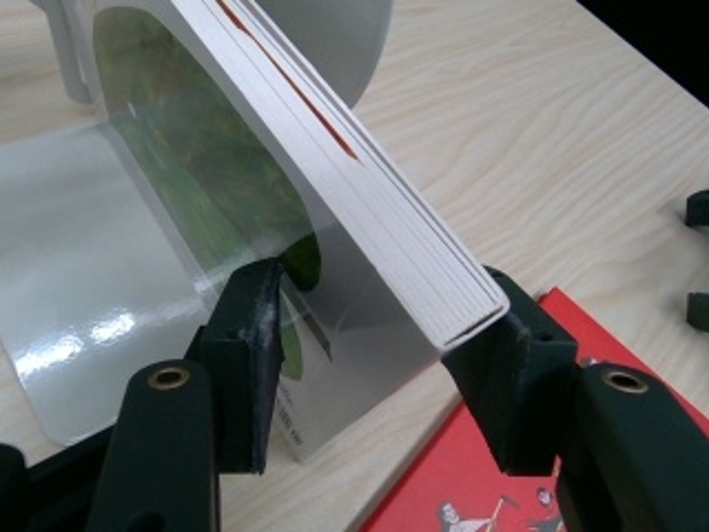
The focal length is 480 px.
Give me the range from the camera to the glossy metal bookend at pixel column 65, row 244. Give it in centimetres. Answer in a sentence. The glossy metal bookend at pixel column 65, row 244 has a depth from the camera of 18.9 centimetres.
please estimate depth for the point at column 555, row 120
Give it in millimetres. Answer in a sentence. The depth of the point at column 555, row 120 is 340 millimetres.
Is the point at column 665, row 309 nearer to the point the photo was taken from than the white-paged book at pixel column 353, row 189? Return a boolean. false
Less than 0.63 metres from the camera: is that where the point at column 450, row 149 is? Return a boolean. true
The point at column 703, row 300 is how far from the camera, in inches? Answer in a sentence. The range from the camera to the point at column 703, row 300 is 10.3 inches.
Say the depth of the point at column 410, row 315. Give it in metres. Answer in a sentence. Seen from the camera, the point at column 410, row 315 lies at a depth of 0.075 metres.
